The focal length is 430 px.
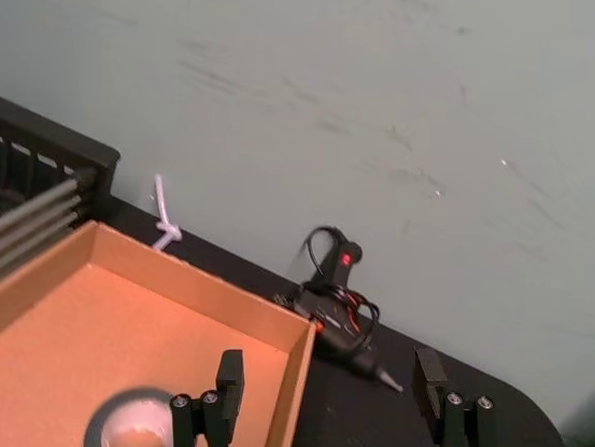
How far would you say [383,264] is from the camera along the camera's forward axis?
43.4 centimetres

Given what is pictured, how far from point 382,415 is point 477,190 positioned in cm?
21.7

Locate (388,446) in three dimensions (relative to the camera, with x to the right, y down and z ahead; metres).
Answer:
(0.071, 0.173, 0.320)

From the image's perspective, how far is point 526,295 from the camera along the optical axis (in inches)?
16.48

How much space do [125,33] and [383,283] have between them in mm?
347

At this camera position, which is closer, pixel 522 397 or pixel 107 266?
pixel 107 266

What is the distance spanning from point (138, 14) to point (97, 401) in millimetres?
324

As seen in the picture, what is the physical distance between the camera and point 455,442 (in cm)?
13.9

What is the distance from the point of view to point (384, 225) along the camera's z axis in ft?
1.368

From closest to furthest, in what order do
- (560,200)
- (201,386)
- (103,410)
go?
(103,410), (201,386), (560,200)

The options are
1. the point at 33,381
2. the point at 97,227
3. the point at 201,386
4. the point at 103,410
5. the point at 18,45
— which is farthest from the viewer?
the point at 18,45

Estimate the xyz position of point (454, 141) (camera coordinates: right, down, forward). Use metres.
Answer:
(0.140, -0.073, 0.374)

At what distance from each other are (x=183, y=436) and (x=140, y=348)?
0.605 ft

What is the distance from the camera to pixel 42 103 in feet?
1.460

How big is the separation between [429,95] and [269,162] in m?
0.159

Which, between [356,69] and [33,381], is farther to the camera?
[356,69]

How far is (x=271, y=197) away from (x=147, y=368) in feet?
0.655

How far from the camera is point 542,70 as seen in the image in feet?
1.109

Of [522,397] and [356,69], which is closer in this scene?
[356,69]

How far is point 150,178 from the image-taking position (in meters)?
0.450

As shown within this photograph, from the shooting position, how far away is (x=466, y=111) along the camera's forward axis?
36.2 cm

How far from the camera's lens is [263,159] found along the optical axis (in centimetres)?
41.6

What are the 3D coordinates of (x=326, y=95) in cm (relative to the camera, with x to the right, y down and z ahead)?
(2.6, -11.4, 38.0)
